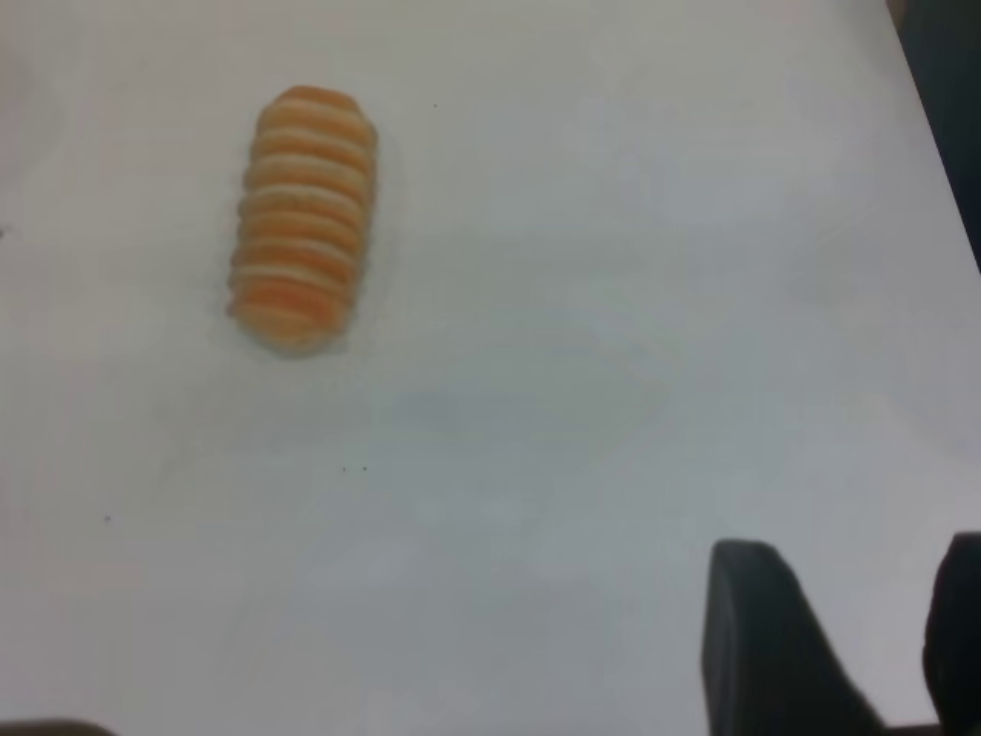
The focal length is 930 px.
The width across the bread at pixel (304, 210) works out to 6.3 centimetres.
